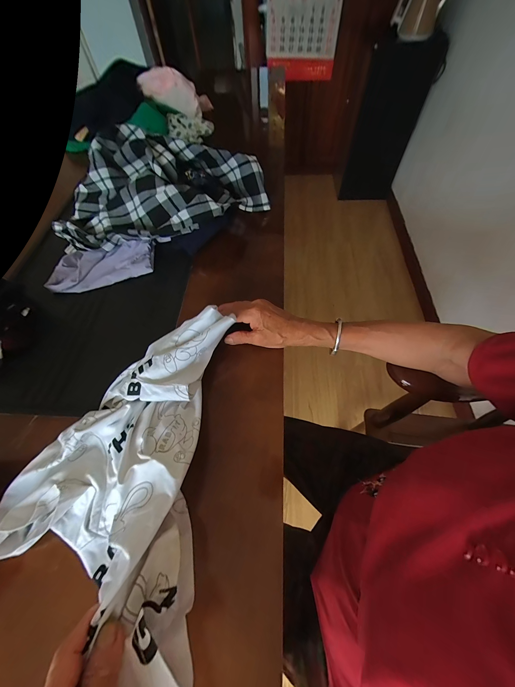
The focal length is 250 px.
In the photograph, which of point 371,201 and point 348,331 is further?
point 371,201

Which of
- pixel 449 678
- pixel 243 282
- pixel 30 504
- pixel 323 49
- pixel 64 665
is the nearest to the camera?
pixel 449 678

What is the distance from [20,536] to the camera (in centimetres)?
29.2

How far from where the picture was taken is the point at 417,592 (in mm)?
197

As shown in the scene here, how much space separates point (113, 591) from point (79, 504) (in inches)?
5.29

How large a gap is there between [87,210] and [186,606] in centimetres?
67.0

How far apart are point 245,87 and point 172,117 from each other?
1206mm

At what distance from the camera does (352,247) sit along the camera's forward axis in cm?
149.4

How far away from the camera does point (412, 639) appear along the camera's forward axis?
0.18 metres

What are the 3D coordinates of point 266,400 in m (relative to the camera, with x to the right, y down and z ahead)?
(0.014, 0.083, 0.370)

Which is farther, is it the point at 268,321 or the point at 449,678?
the point at 268,321

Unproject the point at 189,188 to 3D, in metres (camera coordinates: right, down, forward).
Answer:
(-0.132, -0.298, 0.488)

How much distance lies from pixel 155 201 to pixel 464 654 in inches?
25.04

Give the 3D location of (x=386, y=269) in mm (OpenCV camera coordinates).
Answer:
(668, -384, 1309)

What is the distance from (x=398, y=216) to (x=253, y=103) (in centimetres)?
118.6

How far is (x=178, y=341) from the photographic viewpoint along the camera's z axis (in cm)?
36.1

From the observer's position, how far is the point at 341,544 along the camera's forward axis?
1.060 feet

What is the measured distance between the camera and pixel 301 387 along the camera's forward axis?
3.535 feet

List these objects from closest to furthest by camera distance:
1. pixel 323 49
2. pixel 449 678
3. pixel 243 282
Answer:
pixel 449 678 < pixel 243 282 < pixel 323 49

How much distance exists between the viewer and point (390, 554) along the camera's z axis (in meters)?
0.24

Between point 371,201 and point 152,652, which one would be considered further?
point 371,201

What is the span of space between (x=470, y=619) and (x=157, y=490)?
263 mm

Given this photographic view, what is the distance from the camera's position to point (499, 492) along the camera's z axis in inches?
7.13
